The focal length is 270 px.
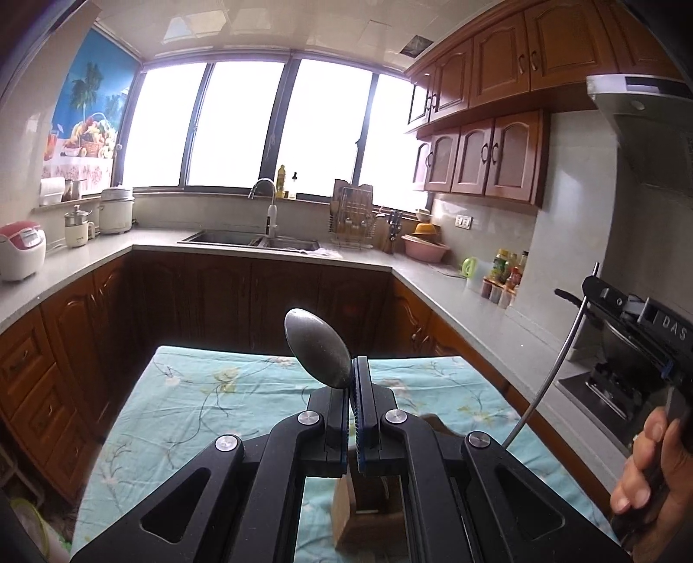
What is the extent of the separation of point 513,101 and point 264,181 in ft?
4.730

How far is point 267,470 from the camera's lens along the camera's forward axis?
5.6 cm

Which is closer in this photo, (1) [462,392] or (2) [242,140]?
(1) [462,392]

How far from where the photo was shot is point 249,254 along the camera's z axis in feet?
3.897

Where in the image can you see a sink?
(251,238)

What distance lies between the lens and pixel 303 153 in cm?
171.2

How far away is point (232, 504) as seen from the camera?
0.159ft

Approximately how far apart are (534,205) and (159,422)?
1.209 meters

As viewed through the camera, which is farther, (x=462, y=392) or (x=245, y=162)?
(x=245, y=162)

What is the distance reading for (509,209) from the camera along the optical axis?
1.200 meters

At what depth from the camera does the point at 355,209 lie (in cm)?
158.1

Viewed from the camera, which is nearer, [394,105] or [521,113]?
[521,113]

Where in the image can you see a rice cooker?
(19,249)

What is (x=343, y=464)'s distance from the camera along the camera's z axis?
0.068 meters

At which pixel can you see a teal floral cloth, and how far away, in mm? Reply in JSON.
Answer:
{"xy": [208, 398], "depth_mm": 384}

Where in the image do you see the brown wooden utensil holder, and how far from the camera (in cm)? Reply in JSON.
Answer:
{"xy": [359, 507], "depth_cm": 17.3}

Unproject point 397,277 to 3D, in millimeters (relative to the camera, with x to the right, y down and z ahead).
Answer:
(227, -89, 1282)

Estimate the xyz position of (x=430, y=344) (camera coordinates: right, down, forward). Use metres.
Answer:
(0.296, 0.178, 0.952)

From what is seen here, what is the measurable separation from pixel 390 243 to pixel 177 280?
128.7cm

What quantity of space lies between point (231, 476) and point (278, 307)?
4.331 feet

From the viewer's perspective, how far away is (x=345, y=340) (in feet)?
4.852

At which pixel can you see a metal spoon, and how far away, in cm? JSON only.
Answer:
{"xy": [318, 348], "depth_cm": 9.2}
